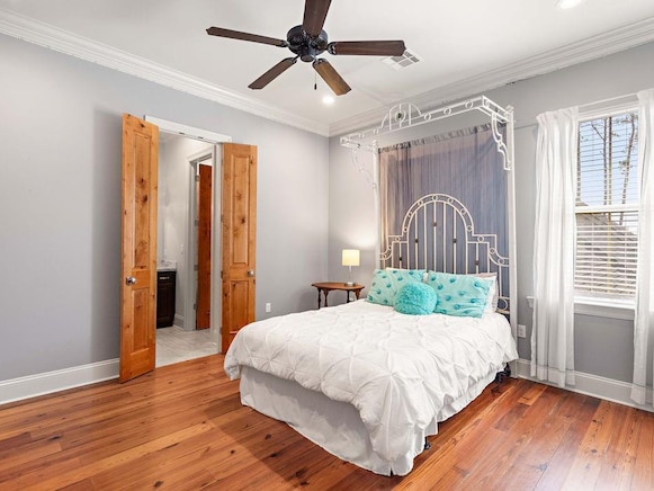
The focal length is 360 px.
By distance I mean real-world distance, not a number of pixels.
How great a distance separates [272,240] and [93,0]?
283 centimetres

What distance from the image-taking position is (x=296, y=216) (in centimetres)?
494

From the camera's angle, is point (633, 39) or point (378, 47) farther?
point (633, 39)

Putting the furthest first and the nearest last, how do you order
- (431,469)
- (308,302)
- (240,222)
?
(308,302)
(240,222)
(431,469)

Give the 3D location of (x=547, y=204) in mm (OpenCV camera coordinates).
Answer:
(1947, -363, 3110)

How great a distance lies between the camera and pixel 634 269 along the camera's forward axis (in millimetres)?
2828

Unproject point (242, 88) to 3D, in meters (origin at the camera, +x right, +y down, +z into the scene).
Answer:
(-0.95, -1.77, 4.07)

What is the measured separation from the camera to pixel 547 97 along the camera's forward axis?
321cm

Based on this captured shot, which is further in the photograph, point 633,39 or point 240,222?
point 240,222

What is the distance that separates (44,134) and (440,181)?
3.71 meters

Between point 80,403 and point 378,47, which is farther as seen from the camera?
point 80,403

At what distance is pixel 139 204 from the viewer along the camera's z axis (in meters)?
3.41

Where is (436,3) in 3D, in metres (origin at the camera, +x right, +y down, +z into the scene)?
(0.79, -1.74, 2.56)

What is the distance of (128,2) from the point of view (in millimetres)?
2638

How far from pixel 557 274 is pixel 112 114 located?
4.28 metres

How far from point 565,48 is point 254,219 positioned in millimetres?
3473

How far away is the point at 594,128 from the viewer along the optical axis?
301cm

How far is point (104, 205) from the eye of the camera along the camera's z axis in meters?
3.37

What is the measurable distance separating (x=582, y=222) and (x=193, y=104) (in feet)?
13.2

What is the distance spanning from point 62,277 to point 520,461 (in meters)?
3.71

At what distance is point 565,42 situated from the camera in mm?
2962

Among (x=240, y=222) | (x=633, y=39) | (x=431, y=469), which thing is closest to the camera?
(x=431, y=469)

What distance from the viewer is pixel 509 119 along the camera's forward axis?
3370 mm
